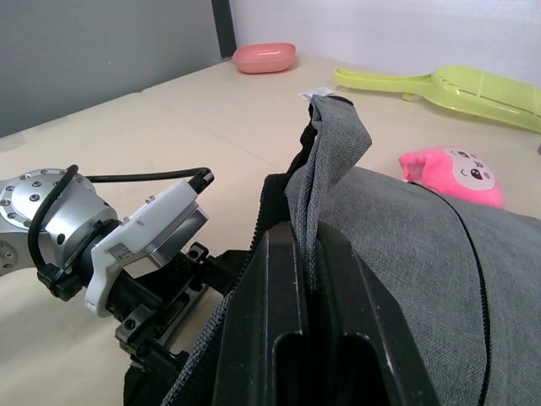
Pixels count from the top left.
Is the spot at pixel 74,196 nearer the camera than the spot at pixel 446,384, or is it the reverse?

the spot at pixel 446,384

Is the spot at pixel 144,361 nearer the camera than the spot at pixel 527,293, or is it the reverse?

the spot at pixel 527,293

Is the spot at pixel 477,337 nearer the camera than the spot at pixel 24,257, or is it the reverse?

the spot at pixel 477,337

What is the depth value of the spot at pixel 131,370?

20.1 cm

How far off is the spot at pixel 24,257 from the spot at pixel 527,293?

27.1 cm

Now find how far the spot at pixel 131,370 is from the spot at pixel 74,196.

11.6 cm

